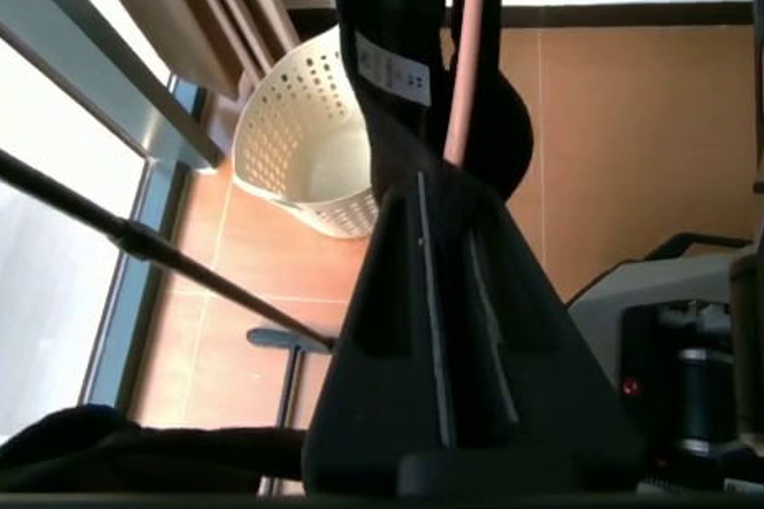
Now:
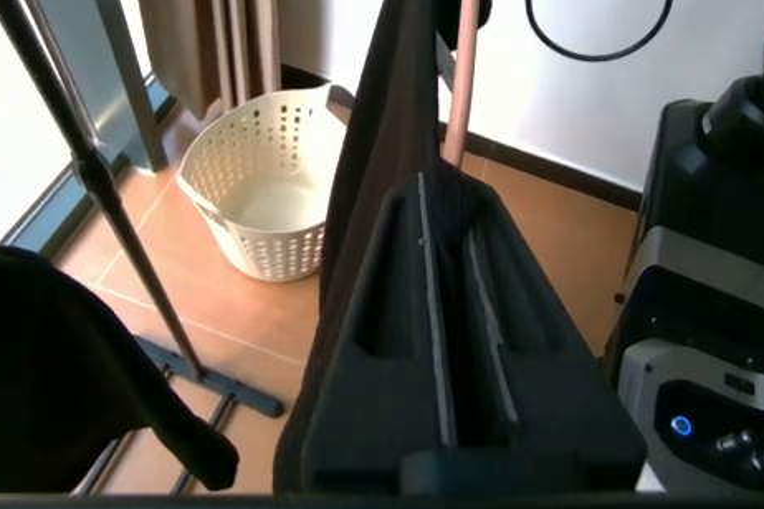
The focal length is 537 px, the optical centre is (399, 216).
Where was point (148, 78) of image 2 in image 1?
[169, 83]
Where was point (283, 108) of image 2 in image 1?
[309, 61]
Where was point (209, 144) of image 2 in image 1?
[251, 128]
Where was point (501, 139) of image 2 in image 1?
[551, 2]
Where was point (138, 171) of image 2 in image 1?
[200, 172]
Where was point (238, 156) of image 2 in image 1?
[284, 126]
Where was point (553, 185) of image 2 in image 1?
[621, 31]
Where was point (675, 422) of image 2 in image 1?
out of view
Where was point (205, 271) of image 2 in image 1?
[297, 247]
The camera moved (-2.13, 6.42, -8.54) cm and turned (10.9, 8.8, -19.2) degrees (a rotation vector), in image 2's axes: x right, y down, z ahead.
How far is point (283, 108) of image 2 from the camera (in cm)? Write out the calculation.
In image 1: (309, 61)
Lens distortion: small
Corrected for the turn = (309, 61) rotated by (-10.9, -8.8, 19.2) degrees = (268, 128)
Shift in y = 128 - 108 = 20 px
Pixels from centre = 128 - 216 = -88 px
Depth = (focal length · move down - pixels from centre · move ahead) / shift = (537 · 6.42 - (-88) · (-8.54)) / 20 = (3447.54 - 751.52) / 20 = 2696.02 / 20 = 134.8 cm
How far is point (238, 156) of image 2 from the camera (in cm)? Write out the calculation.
In image 1: (284, 126)
Lens distortion: small
Corrected for the turn = (284, 126) rotated by (-10.9, -8.8, 19.2) degrees = (219, 178)
Shift in y = 178 - 156 = 22 px
Pixels from centre = 178 - 216 = -38 px
Depth = (focal length · move down - pixels from centre · move ahead) / shift = (537 · 6.42 - (-38) · (-8.54)) / 22 = (3447.54 - 324.52) / 22 = 3123.02 / 22 = 142.0 cm
